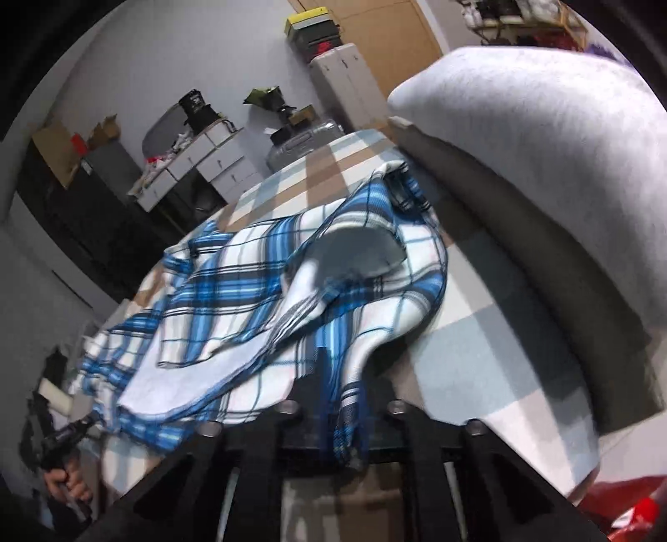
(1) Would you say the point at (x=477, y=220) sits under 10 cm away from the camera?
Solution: No
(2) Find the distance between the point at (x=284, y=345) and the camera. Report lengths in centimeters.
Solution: Roughly 15.5 cm
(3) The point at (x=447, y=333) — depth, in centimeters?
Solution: Roughly 13.9 cm
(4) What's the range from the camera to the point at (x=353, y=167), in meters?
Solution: Roughly 0.334 m
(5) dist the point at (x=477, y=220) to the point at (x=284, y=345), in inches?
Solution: Roughly 6.8 in
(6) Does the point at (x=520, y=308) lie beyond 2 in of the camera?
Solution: Yes
